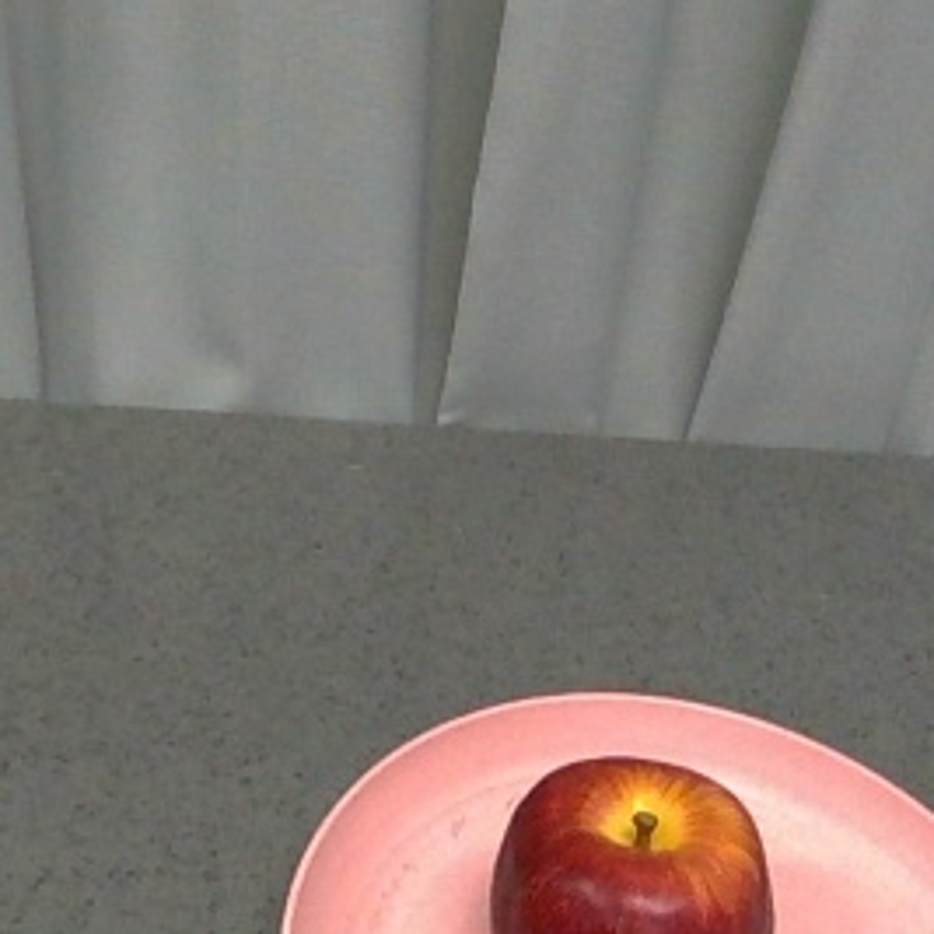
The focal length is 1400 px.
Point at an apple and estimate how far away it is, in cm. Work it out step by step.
Pixel: (631, 911)
Opposite edges: (491, 913), (771, 913)
Size in pixels = 771 - 491 = 280 px
Real size ≈ 7.4 cm
Distance from the camera = focal length * real size / size in pixels = 1400 * 7.4 / 280 = 37.0 cm
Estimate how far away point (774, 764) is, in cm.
48.1
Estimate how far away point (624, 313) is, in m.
0.677
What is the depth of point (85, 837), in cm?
46.6
